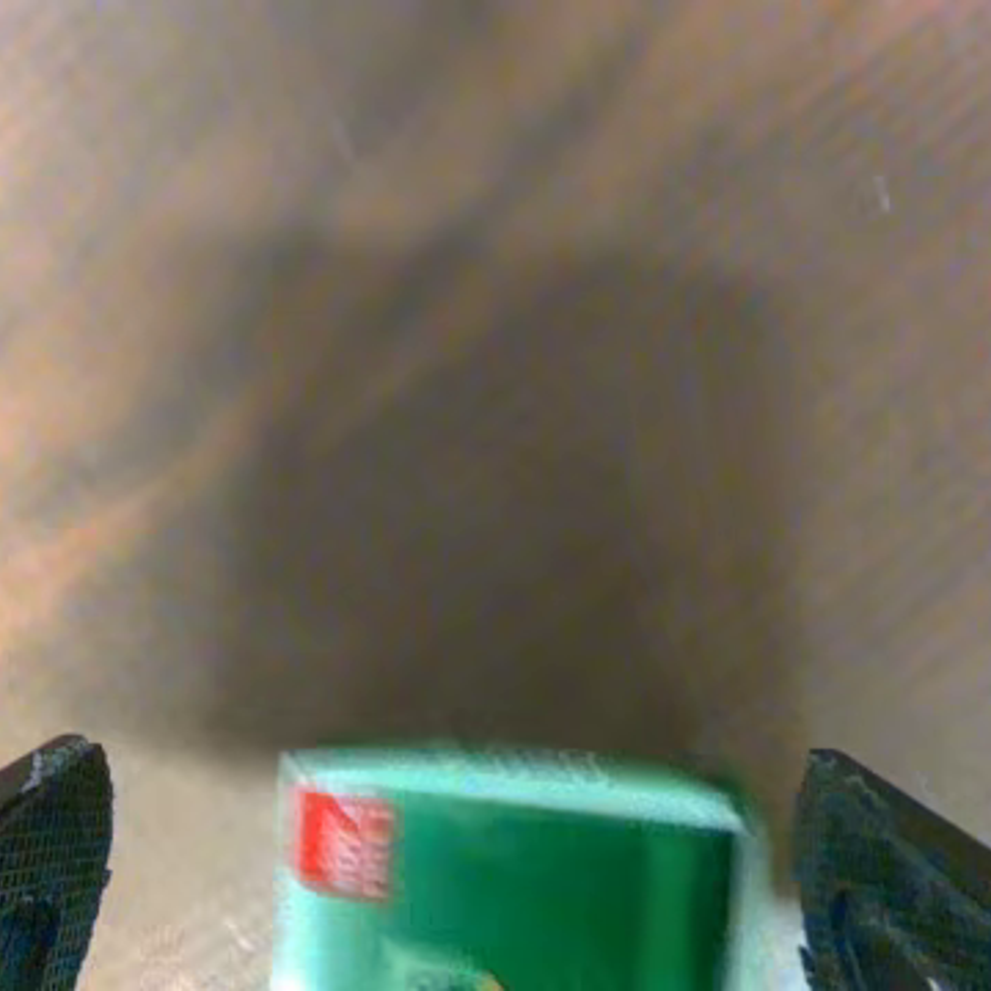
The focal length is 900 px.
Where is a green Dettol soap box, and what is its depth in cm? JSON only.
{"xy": [538, 854], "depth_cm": 11.3}
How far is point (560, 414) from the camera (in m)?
0.13
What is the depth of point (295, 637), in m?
0.14
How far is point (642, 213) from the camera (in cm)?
13.0
